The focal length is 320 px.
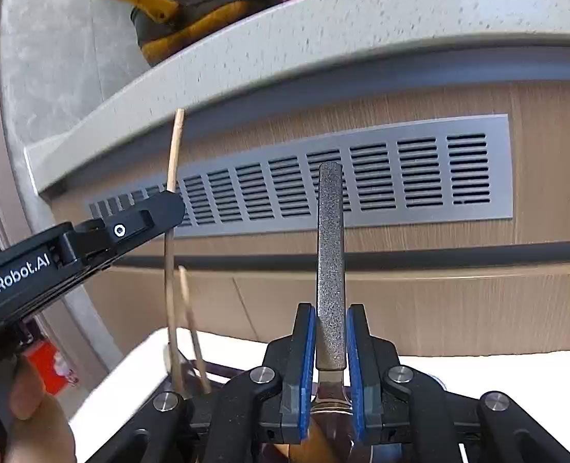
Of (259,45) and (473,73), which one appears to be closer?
(473,73)

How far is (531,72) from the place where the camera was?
146 millimetres

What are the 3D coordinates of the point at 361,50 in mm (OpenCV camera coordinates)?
(46, -118, 178)

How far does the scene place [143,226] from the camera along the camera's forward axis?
0.441 ft

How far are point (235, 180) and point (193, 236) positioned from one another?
0.332 ft

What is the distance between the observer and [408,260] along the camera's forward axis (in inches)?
10.22

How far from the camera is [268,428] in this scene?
0.066m

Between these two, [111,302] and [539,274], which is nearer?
[539,274]

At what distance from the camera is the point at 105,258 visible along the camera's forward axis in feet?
0.371

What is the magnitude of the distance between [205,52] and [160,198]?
0.505ft

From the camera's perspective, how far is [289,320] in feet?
1.131

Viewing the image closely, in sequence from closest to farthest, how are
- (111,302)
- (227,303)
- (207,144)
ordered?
(207,144) → (227,303) → (111,302)

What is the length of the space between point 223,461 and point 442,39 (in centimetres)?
22.3

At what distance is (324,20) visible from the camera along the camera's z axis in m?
0.178

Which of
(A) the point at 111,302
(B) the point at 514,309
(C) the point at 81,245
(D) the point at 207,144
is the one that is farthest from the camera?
(A) the point at 111,302

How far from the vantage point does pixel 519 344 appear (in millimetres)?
225

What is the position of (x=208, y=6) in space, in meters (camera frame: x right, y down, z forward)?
(-0.138, -0.361, 0.410)

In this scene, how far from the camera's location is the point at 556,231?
0.177 metres

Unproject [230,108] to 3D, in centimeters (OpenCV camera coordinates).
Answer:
(-5.1, -10.9, 26.7)

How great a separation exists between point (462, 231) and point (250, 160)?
0.190m

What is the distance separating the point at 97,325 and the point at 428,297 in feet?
2.360

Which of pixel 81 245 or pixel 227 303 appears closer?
pixel 81 245

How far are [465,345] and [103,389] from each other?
0.440 meters
